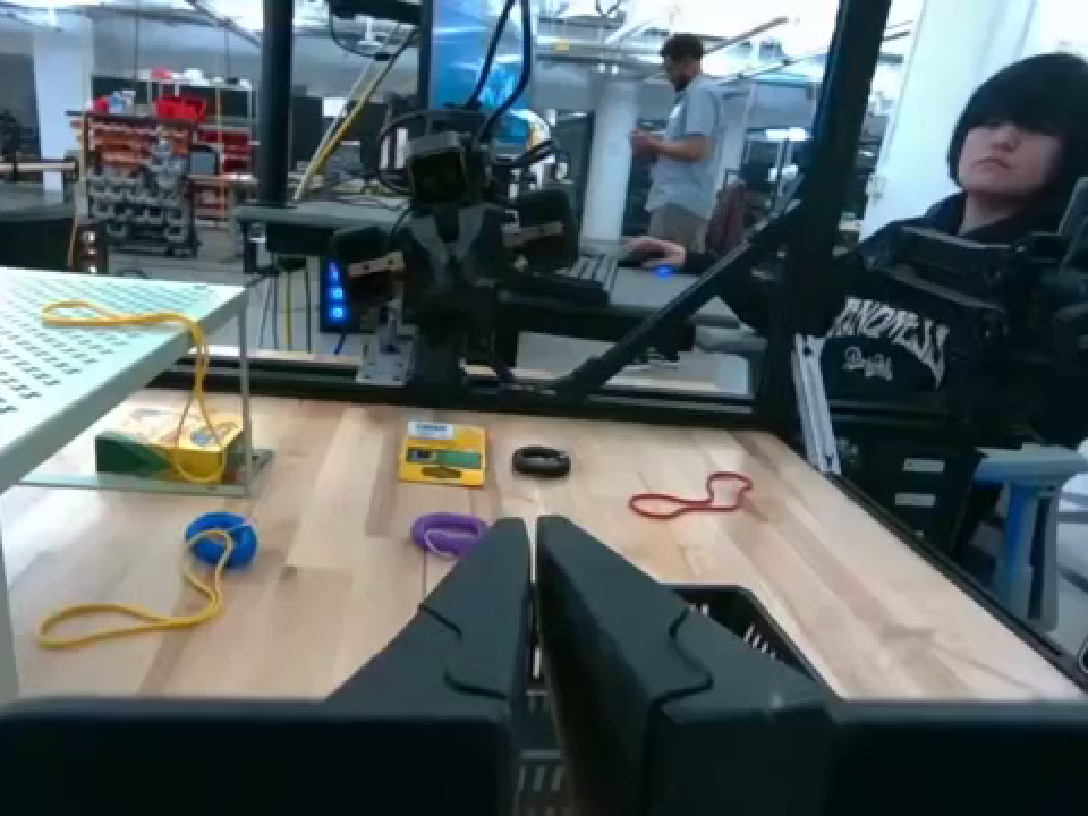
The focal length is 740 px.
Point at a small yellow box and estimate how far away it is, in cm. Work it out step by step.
Location: (443, 452)
Edges: (402, 450), (483, 457)
Apparent size = sqrt((483 - 402)**2 + (457 - 450)**2) = 81 px
Physical size ~ 7.1 cm
Distance from the camera = focal length * physical size / apparent size = 740 * 7.1 / 81 = 64.9 cm
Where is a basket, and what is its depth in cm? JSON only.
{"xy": [728, 604], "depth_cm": 36.8}
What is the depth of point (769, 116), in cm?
377.4
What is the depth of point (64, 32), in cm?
393.9
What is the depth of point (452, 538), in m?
0.504
